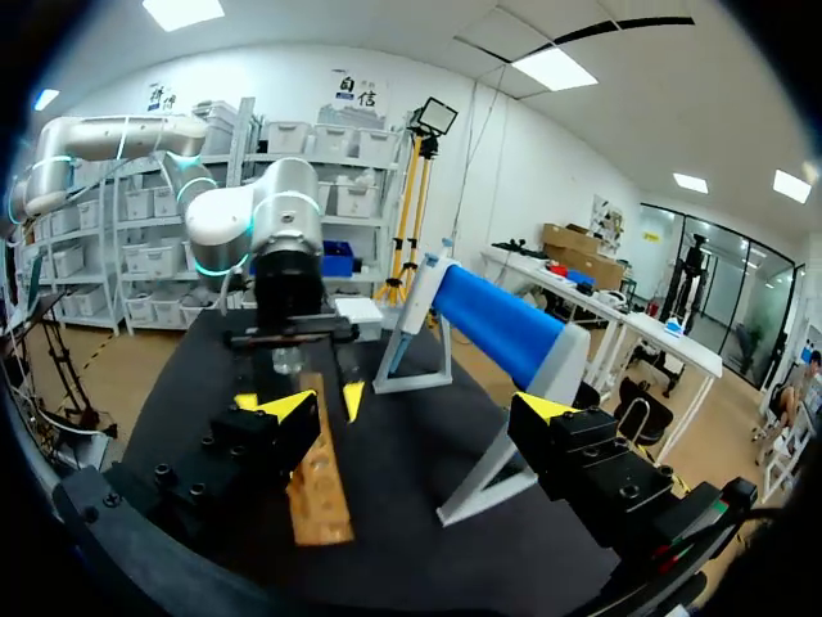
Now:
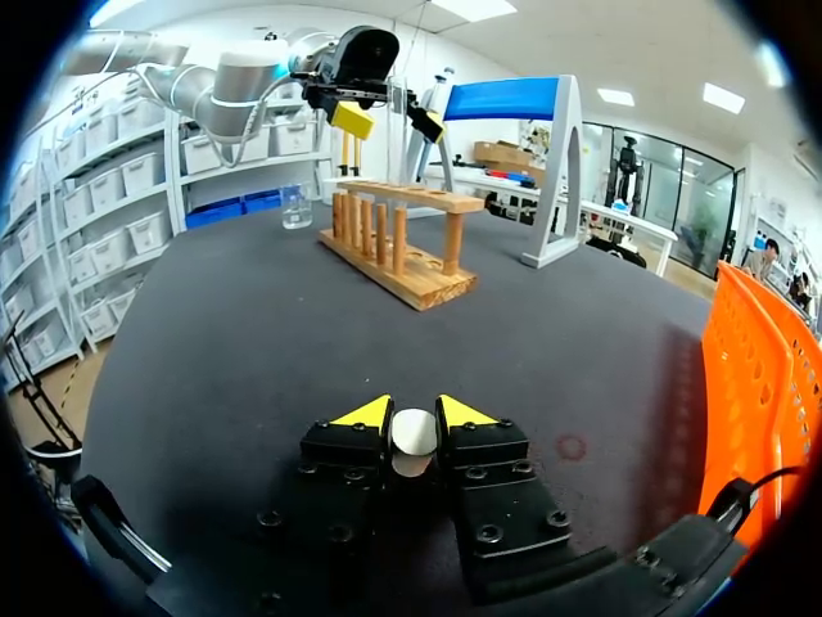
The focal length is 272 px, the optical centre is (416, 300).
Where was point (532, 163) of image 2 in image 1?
[600, 251]
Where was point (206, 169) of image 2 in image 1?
hidden
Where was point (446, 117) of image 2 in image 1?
[435, 304]
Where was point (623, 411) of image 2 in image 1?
out of view
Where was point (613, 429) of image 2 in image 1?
out of view
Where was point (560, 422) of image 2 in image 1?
out of view
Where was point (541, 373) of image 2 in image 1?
out of view
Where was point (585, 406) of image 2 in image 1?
out of view
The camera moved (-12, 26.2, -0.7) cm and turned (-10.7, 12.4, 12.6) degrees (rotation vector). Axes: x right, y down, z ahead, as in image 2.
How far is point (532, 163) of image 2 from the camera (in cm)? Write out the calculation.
Same point in image 1: (600, 251)
Lens distortion: too large to triangulate
Depth by eye: about 401.8 cm
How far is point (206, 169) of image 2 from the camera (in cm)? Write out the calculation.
Same point in image 1: hidden, so can't triangulate
Depth by eye: about 115.6 cm
